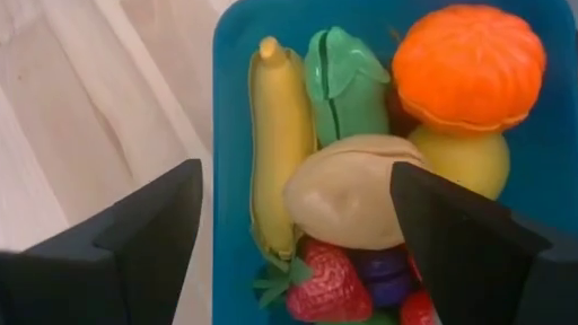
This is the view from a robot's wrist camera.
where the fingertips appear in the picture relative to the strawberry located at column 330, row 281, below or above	above
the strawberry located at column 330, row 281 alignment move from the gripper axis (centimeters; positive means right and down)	[1.3, 4.6]
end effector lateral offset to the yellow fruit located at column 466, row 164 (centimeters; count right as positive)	6.3
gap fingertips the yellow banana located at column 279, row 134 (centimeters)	4.3
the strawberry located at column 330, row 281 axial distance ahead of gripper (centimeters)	0.9
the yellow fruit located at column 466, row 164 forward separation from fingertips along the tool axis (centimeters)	2.4
